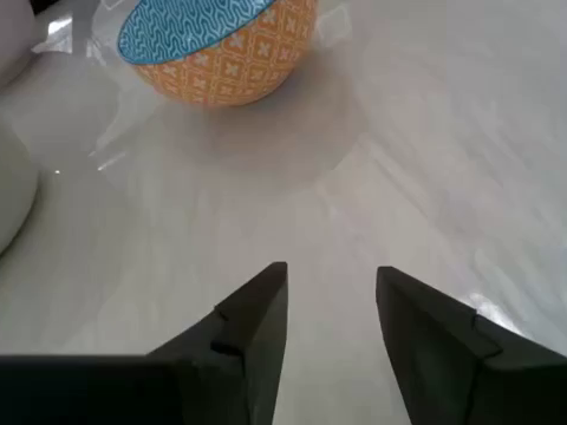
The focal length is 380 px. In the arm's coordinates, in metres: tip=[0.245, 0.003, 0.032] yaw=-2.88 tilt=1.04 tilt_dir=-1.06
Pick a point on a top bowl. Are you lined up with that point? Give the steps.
Top bowl: pixel (215, 51)
Going straight down, the gripper lands at: (369, 328)
Offset right in the image ≈ -0.048 m
Offset up in the image ≈ 0.126 m
Image right, in the arm's axes = (cos(yaw), sin(yaw)) = (cos(-2.88), sin(-2.88)) = (-0.966, -0.259)
Image up, in the arm's axes = (-sin(yaw), cos(yaw)) = (0.259, -0.966)
Move = offset right × image right + offset up × image up = -0.048 × (-0.966, -0.259) + 0.126 × (0.259, -0.966) = (0.079, -0.109) m
Target = tip + move = (0.245, 0.003) + (0.079, -0.109) = (0.324, -0.106) m
Length of the move = √(0.079² + (-0.109)²) = 0.135 m
Lined up (within 0.02 m)? 0.135 ≥ 0.02, so no
